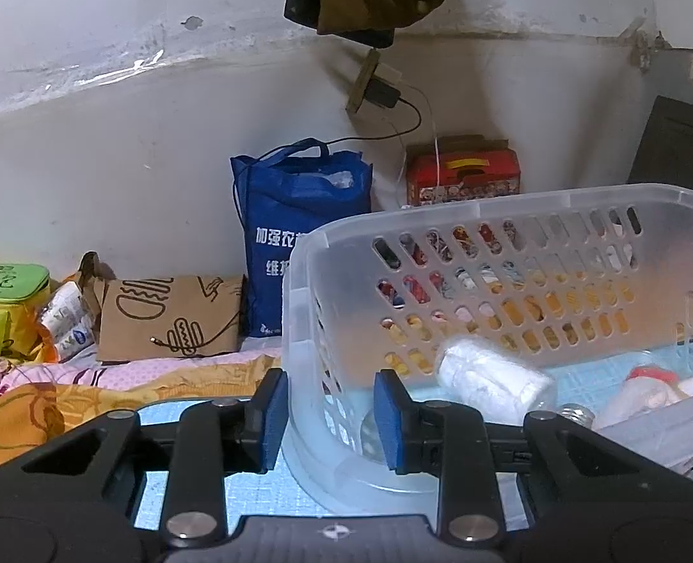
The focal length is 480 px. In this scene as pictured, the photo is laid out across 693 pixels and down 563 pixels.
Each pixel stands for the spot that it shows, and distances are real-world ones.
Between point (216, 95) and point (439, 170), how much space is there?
0.487 metres

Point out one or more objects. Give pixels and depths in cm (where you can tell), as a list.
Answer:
- clear plastic basket (575, 231)
- red tin box (463, 171): 100.1 cm
- brown paper bag (169, 318): 93.6 cm
- white wrapped bottle (492, 379)
- blue tote bag (297, 227)

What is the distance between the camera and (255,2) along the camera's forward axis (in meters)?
0.791

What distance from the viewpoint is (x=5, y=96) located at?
2.404 feet

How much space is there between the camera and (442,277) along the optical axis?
265mm

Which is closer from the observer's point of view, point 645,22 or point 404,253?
point 404,253

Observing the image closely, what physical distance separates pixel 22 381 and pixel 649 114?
63.91 inches

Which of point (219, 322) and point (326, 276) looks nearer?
point (326, 276)

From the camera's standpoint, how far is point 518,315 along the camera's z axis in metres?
0.278

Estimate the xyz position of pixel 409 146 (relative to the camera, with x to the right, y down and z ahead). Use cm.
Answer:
(13.6, -29.0, 99.4)

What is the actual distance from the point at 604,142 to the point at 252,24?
921 mm

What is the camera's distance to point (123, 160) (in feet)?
2.828

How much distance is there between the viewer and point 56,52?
730 mm

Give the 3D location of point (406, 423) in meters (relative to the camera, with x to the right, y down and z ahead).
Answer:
(0.014, 0.032, 0.104)

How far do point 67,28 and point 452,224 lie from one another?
0.884 m

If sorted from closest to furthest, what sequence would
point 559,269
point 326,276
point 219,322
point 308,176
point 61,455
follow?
point 61,455 < point 326,276 < point 559,269 < point 308,176 < point 219,322

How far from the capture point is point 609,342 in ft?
0.951

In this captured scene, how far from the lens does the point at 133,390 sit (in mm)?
744
